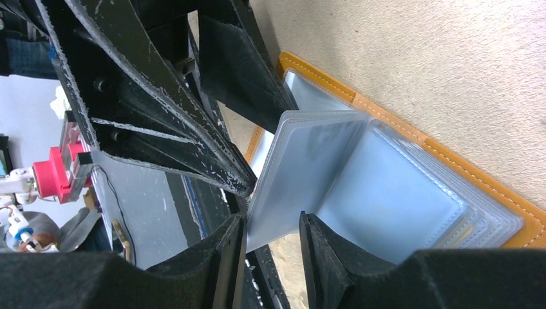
Prompt: More than 5.6 centimetres between the camera and the point at (483, 129)? (yes/no)
Response: yes

Prompt: More than 33 centimetres between the camera and the point at (360, 113)? (yes/no)
Response: no

Prompt: More than 5 centimetres between the camera and the point at (511, 44)? (yes/no)
Response: yes

